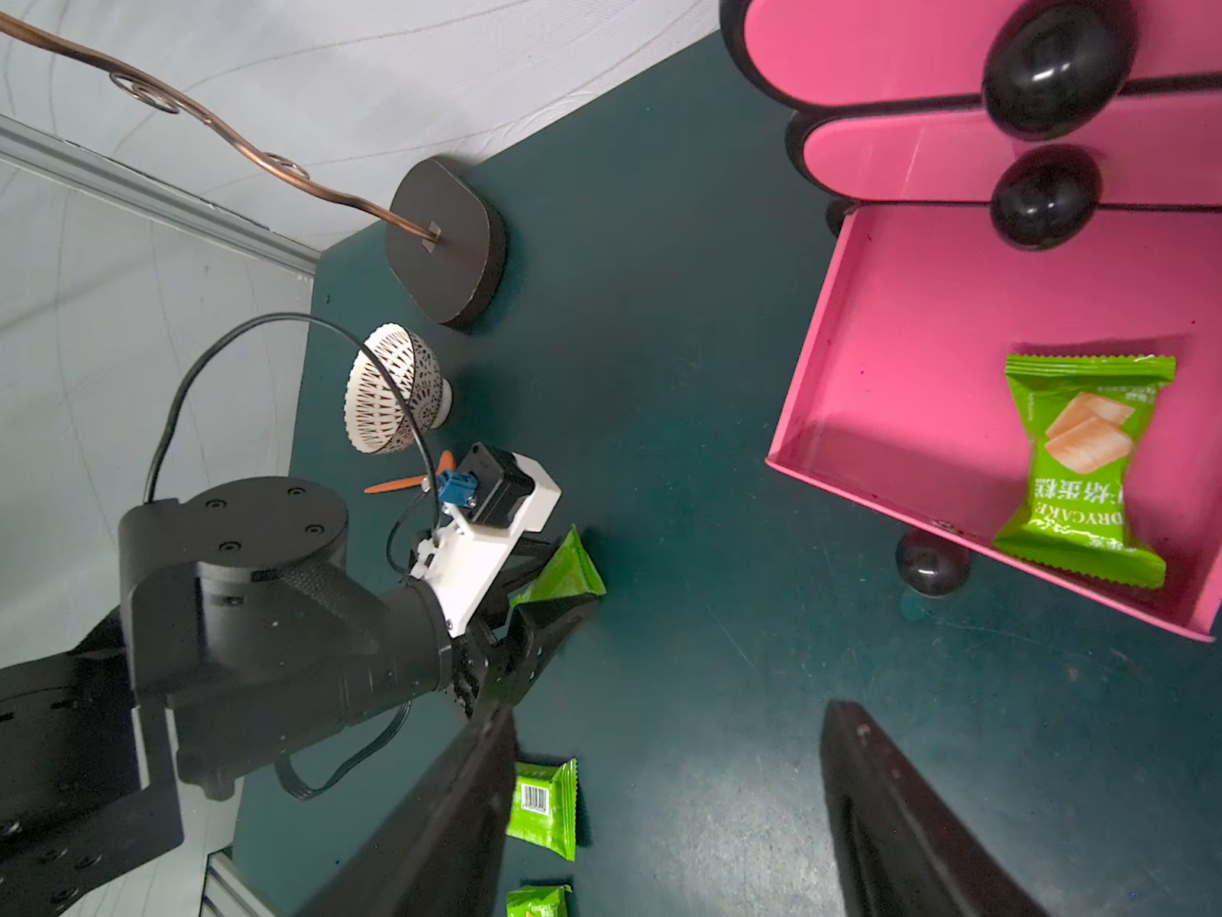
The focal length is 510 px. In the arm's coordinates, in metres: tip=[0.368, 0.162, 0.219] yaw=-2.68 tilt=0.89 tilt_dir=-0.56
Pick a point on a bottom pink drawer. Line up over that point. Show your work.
Bottom pink drawer: at (899, 359)
Where the gripper would land: (878, 649)
Gap right in the image: about 0.027 m
Gap up in the image: about 0.137 m
Image right, in the arm's axes = (cos(yaw), sin(yaw)) = (cos(-2.68), sin(-2.68)) = (-0.895, -0.445)
Image up, in the arm's axes = (-sin(yaw), cos(yaw)) = (0.445, -0.895)
Move = gap right * image right + gap up * image up = 0.027 * (-0.895, -0.445) + 0.137 * (0.445, -0.895) = (0.037, -0.135) m
New position = tip + move = (0.368, 0.162) + (0.037, -0.135) = (0.405, 0.027) m
Length of the move = sqrt(0.037^2 + (-0.135)^2) = 0.140 m
Lined up already (within 0.02 m)? 0.140 >= 0.02, so no
